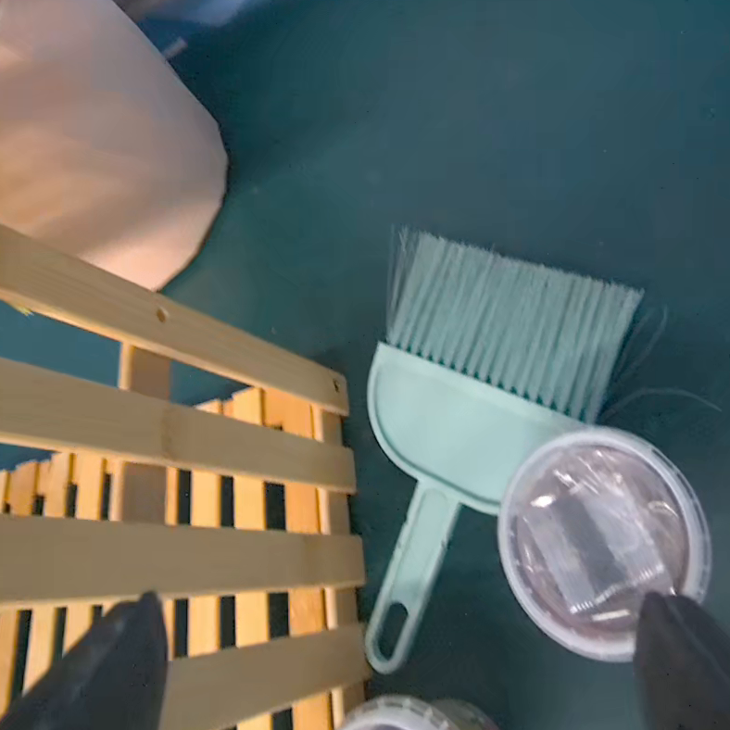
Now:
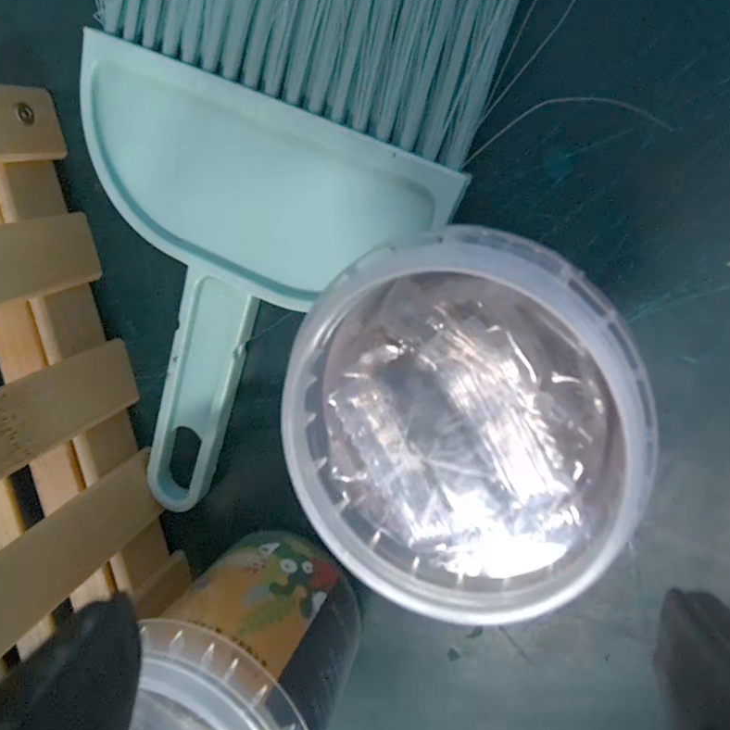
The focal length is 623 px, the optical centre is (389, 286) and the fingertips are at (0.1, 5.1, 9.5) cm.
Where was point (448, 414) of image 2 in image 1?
[592, 524]
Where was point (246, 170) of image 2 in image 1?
[462, 424]
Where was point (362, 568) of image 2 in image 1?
[541, 622]
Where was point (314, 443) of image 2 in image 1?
[515, 549]
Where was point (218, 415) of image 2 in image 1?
[423, 592]
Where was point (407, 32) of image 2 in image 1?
[561, 350]
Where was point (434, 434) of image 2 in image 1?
[583, 537]
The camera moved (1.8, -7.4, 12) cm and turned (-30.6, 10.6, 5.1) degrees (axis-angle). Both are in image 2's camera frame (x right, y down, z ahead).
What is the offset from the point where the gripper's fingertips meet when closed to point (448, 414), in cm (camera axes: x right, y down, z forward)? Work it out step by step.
Match in image 1: (592, 524)
Lens distortion: small, but non-square pixels can throw off triangulation
Depth by eye ≈ 11.5 cm
Right of the camera ≈ 1.1 cm
Down from the camera ≈ 2.2 cm
From the fingertips = (right, down, depth) - fingertips = (1.1, 2.2, 11.5) - (0.1, 5.1, 9.5) = (1.0, -2.9, 2.0) cm
If I closed now, would that point be between the fingertips? no
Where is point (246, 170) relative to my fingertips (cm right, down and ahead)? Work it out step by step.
Match in image 1: (462, 424)
Lens distortion: small
Without the rotation = (462, 424) rotated by (30.6, -10.6, -5.1) degrees = (341, 80)
Shift in x = 341 - 246 = 95 px
Pixels from centre = 341 - 389 = -48 px
Depth = (focal length * move right - pixels from centre * move ahead) / shift = (623 * 1.8 - (-48) * 12) / 95 = (1121.4 - (-576)) / 95 = 1697.4 / 95 = 17.9 cm
Right of the camera ≈ -4.1 cm
Down from the camera ≈ -3.1 cm
From the fingertips = (right, down, depth) - fingertips = (-4.1, -3.1, 17.9) - (0.1, 5.1, 9.5) = (-4.2, -8.2, 8.4) cm
If I closed now, would that point be between the fingertips? no
